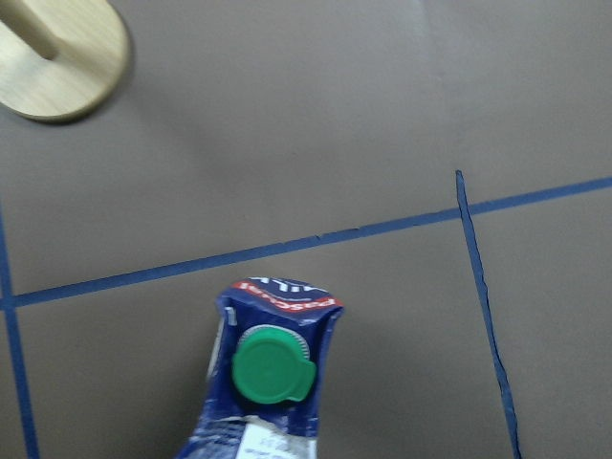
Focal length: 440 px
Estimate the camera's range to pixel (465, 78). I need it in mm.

~412mm

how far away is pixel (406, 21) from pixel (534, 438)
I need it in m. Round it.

~0.39m

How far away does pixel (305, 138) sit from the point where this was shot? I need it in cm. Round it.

~40cm

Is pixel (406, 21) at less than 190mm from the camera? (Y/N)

N

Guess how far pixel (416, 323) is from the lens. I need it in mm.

~393mm

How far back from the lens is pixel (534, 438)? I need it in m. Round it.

~0.39m

